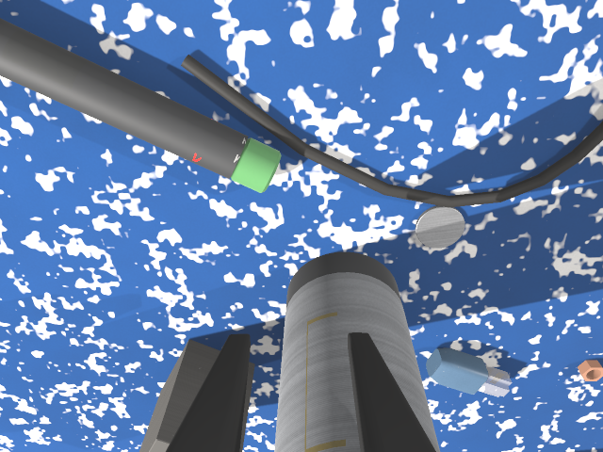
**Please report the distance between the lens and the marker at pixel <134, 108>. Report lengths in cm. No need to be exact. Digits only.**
15

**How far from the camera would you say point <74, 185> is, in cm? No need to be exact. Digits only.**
18

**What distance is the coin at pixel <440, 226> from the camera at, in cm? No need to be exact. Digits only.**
19

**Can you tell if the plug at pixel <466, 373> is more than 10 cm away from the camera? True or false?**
true

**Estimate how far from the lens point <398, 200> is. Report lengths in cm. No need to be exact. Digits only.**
18

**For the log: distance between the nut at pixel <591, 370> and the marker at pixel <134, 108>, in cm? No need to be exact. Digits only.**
24

